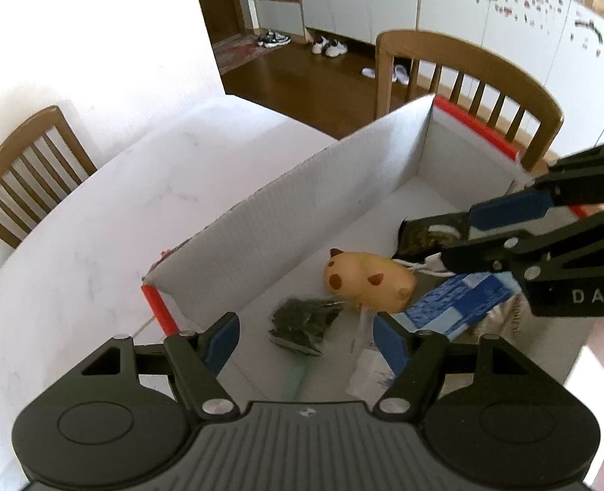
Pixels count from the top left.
Pixel (x=103, y=422) lies at roughly 4.5 cm from the camera.
In camera coordinates, pixel (x=229, y=339) has a depth of 11.3 cm.
Between pixel (x=321, y=106) and pixel (x=405, y=177), the distance is 153.7 cm.
The camera sees pixel (x=317, y=91) at a depth of 173.1 cm.
Between pixel (x=321, y=106) and pixel (x=405, y=177), the object deeper in the scene is pixel (x=321, y=106).
Looking through the camera, pixel (x=52, y=202) is about 79.3 cm away.
